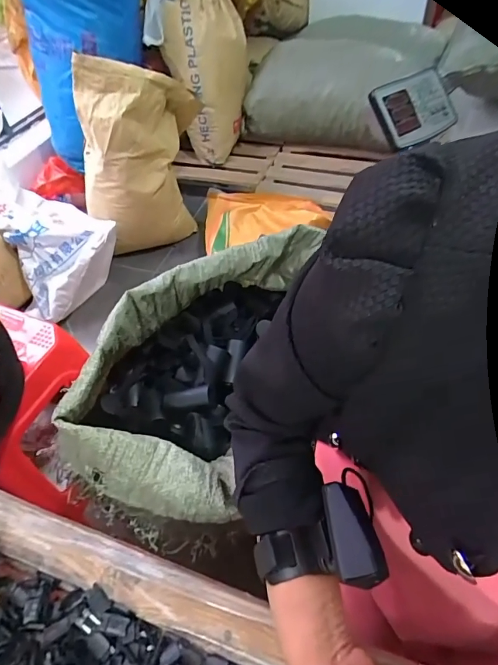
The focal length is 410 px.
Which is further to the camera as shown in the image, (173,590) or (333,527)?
(173,590)

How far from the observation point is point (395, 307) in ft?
0.588

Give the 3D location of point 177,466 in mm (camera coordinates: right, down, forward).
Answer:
(-72, 135, 417)

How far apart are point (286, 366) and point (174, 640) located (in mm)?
243

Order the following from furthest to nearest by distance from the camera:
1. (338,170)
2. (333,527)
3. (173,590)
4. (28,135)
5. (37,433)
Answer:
1. (28,135)
2. (338,170)
3. (37,433)
4. (173,590)
5. (333,527)

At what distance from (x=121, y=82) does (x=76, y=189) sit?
767 mm

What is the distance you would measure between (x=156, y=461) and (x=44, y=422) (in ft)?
3.215

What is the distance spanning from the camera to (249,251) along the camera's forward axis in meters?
0.576

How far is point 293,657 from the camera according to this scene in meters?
0.268

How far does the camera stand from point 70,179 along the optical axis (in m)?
1.906

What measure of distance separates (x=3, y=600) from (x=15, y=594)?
0.010 m

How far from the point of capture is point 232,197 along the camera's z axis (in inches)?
63.19

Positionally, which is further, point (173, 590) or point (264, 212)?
point (264, 212)

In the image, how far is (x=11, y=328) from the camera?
2.766ft

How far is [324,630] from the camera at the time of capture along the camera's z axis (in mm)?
274

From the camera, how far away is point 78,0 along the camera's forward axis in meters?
1.386

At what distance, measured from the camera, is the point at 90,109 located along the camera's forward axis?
4.362 feet

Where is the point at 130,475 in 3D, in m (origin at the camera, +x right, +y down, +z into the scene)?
(-0.118, 0.142, 0.411)

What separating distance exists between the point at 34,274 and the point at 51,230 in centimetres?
16.5

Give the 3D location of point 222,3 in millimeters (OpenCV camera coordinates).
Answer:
(-101, -1280, 1611)

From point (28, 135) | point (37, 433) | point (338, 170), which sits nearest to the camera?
point (37, 433)

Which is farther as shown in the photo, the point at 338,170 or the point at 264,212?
the point at 338,170

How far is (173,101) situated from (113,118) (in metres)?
0.273
